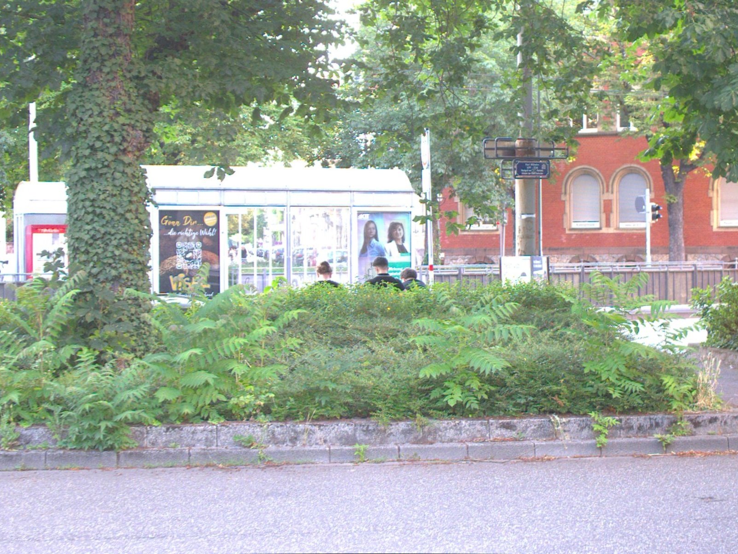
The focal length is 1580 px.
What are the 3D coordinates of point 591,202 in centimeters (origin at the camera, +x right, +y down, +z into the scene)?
(944, -311, 6708)

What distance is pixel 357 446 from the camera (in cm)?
1161

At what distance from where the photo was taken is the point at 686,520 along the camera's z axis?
8.82 metres

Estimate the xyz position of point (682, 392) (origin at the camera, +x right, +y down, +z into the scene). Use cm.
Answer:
(240, 88, 1211)

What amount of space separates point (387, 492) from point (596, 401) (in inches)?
104

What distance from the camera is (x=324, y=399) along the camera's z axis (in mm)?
11925

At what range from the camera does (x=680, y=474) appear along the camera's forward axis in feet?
35.5

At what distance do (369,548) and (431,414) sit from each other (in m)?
3.95

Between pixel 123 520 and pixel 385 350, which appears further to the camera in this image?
pixel 385 350

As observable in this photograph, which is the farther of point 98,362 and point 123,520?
point 98,362

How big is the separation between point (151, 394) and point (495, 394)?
2602 millimetres

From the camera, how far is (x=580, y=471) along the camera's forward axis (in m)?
11.0

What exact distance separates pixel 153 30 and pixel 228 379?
16.0 feet

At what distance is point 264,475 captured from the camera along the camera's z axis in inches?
429

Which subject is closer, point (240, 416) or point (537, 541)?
point (537, 541)

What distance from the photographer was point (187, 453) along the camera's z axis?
37.2 feet

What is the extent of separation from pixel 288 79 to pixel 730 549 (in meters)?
7.98

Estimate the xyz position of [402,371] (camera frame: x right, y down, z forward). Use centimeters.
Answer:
(27, 75, 1255)

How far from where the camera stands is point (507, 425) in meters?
11.7

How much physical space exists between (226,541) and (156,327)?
18.8ft

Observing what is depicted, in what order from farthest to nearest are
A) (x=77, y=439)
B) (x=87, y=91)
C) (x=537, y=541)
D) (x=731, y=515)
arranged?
(x=87, y=91) → (x=77, y=439) → (x=731, y=515) → (x=537, y=541)

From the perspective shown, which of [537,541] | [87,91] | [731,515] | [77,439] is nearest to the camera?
[537,541]

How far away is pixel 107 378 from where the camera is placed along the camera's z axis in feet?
36.8
